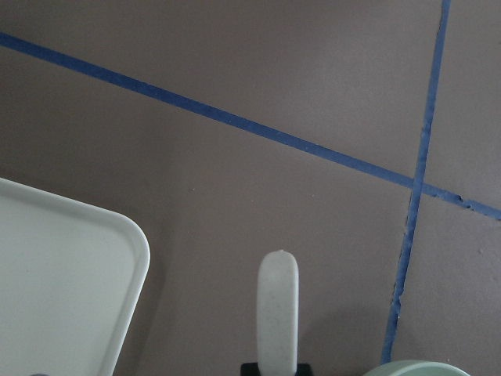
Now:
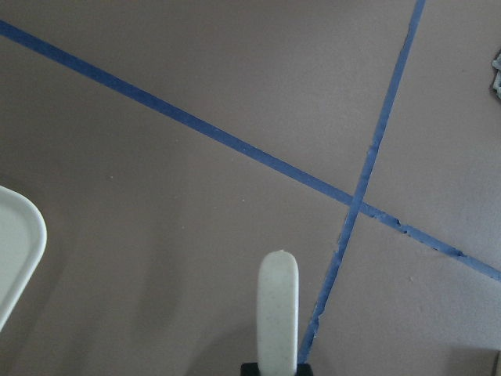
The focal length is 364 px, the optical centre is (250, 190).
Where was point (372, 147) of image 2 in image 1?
[424, 130]
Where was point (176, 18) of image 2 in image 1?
[228, 35]
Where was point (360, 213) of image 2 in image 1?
[423, 194]
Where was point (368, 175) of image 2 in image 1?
[425, 157]
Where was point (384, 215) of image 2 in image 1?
[446, 193]
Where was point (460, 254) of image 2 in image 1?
out of view
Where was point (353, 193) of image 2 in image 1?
[413, 176]
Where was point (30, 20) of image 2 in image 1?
[103, 57]
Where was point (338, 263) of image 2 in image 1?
[410, 244]
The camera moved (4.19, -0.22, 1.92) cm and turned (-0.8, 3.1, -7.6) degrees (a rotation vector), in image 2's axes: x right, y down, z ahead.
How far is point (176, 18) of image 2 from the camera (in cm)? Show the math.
Same point in image 1: (228, 35)
Lens distortion: small
With the camera's turn undone = (228, 35) rotated by (0.8, -3.1, 7.6) degrees = (229, 26)
Shift in x = 229 - 176 = 53 px
Pixels from centre = 229 - 250 = -21 px
Depth = (focal length · move right - pixels from centre · move ahead) / shift = (364 · 4.19 - (-21) · 1.92) / 53 = (1525.16 - (-40.32)) / 53 = 1565.48 / 53 = 29.5 cm
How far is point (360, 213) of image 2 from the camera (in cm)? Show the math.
Same point in image 1: (423, 194)
Lens distortion: small
With the camera's turn undone = (423, 194) rotated by (0.8, -3.1, 7.6) degrees = (398, 210)
Shift in x = 398 - 360 = 38 px
Pixels from centre = 398 - 250 = 148 px
Depth = (focal length · move right - pixels from centre · move ahead) / shift = (364 · 4.19 - 148 · 1.92) / 38 = (1525.16 - 284.16) / 38 = 1241 / 38 = 32.7 cm
